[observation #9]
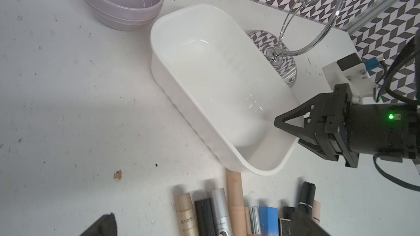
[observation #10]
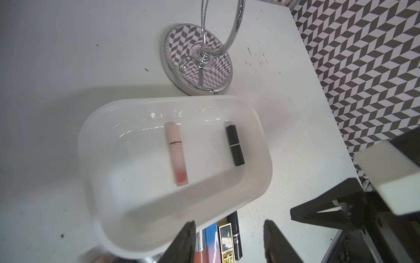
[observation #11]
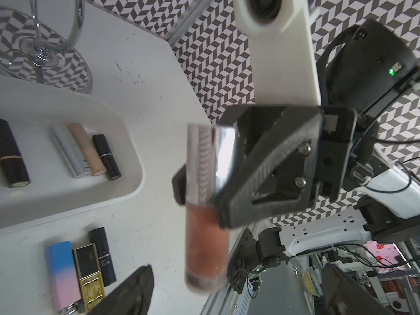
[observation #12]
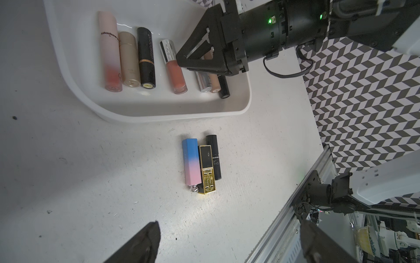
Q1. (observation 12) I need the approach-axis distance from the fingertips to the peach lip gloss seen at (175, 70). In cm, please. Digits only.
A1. 21.0

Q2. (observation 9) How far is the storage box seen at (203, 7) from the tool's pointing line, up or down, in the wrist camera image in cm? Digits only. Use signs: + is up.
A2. 10.0

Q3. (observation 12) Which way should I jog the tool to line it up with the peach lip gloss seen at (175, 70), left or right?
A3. left

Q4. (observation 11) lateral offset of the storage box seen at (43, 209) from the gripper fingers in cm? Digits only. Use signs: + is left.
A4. 25.0

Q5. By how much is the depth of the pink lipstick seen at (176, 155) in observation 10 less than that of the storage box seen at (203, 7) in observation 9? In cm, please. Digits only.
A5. 6.4

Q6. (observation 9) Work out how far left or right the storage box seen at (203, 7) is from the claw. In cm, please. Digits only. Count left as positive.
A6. -1.4

